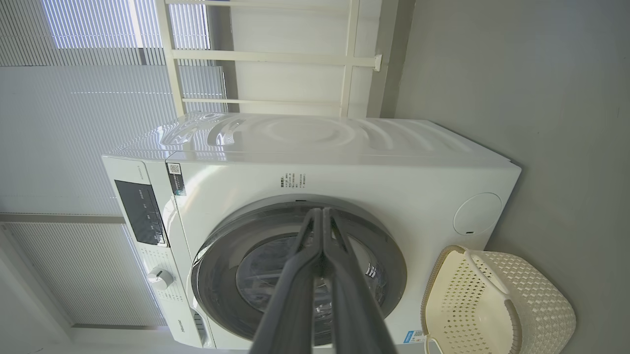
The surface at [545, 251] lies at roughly 17 inches from the camera.
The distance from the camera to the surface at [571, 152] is 15 inches.
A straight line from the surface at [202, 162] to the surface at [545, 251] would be 25 inches long.
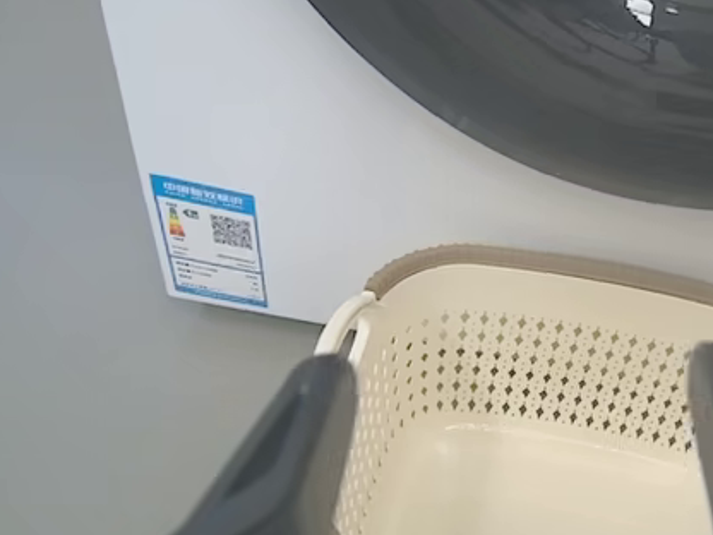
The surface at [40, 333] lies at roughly 25 inches from the camera.
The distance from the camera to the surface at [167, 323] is 25 inches.
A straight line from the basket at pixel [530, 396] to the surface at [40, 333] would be 13 inches long.
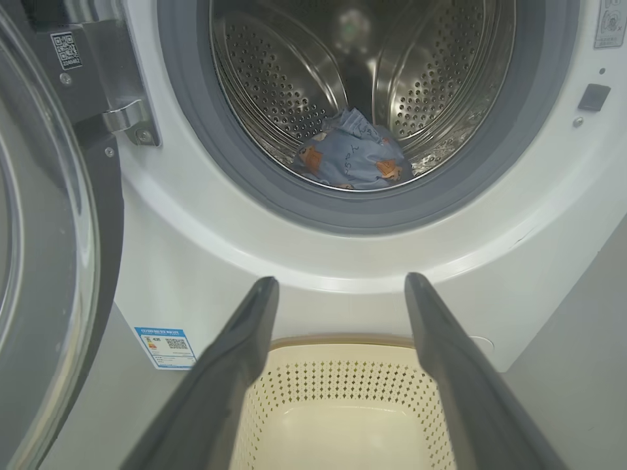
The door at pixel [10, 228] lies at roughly 7 inches from the camera.
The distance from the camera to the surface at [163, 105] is 11 inches.
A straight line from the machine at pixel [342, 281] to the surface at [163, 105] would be 10 inches long.
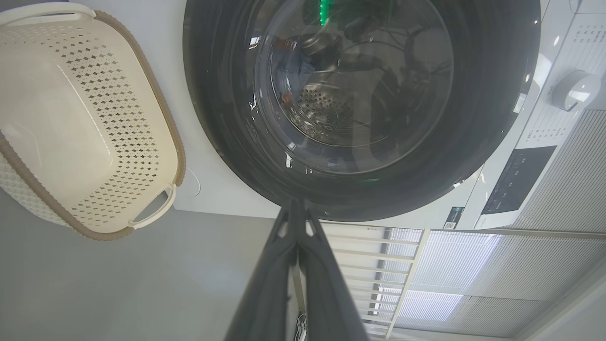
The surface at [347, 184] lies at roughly 16 inches from the camera.
